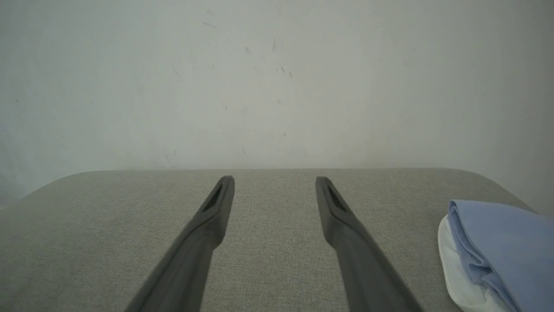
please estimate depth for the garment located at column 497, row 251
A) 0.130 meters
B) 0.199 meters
B
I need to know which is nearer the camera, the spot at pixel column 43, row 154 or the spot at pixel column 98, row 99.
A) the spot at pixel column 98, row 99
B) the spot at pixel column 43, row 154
A
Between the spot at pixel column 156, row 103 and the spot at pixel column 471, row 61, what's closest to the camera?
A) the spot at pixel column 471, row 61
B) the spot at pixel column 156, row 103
A
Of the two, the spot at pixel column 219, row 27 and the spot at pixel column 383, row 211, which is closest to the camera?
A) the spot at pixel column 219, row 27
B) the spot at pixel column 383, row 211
B
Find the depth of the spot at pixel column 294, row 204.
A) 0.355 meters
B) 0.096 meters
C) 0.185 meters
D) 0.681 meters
A
